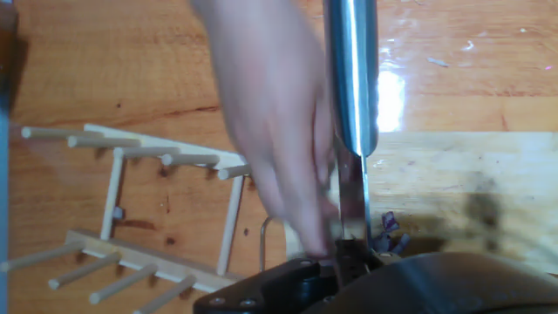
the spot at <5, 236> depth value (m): 0.46
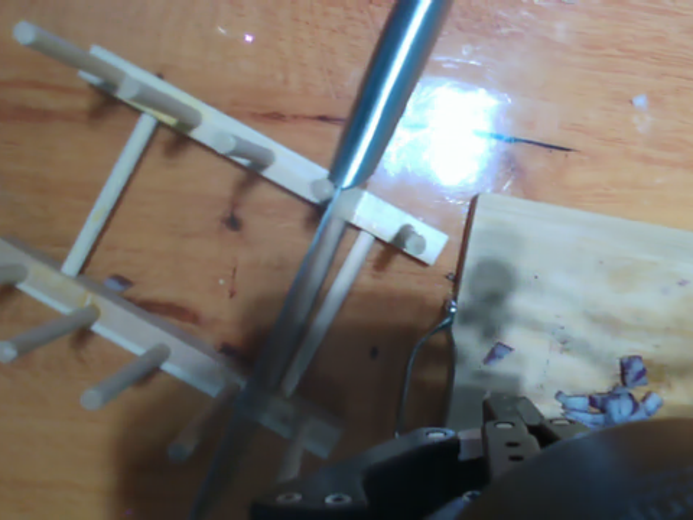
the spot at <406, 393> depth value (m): 0.38
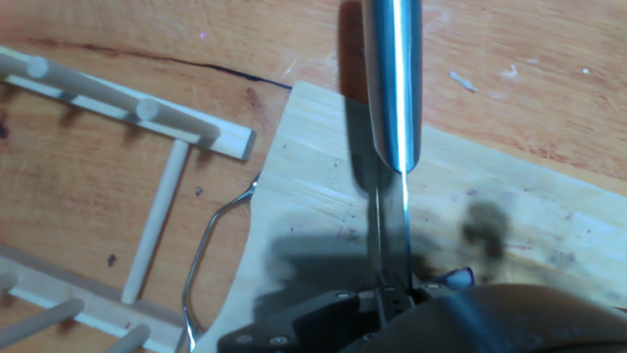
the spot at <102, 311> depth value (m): 0.27
